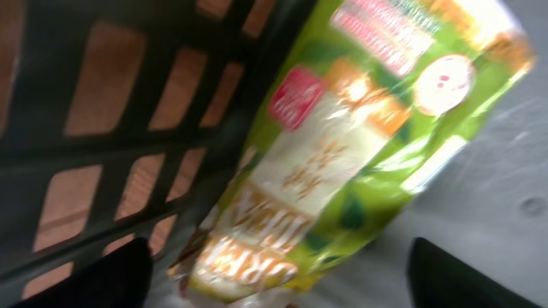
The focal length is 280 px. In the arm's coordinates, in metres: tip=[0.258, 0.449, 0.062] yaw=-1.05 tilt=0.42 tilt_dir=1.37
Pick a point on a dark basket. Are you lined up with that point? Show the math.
Dark basket: pixel (127, 128)
Where the gripper would land: (272, 253)
Error right in the image: about -0.029 m
Error up in the image: about 0.043 m
Image right, in the arm's axes = (cos(yaw), sin(yaw)) = (cos(-1.05), sin(-1.05)) = (0.498, -0.867)
Image up, in the arm's axes = (-sin(yaw), cos(yaw)) = (0.867, 0.498)
Move = error right * image right + error up * image up = -0.029 * (0.498, -0.867) + 0.043 * (0.867, 0.498) = (0.023, 0.047) m
Target = tip + move = (0.258, 0.449) + (0.023, 0.047) = (0.281, 0.496) m
Distance to move = sqrt(0.023^2 + 0.047^2) = 0.052 m
Lined up (within 0.02 m)? 0.052 >= 0.02, so no
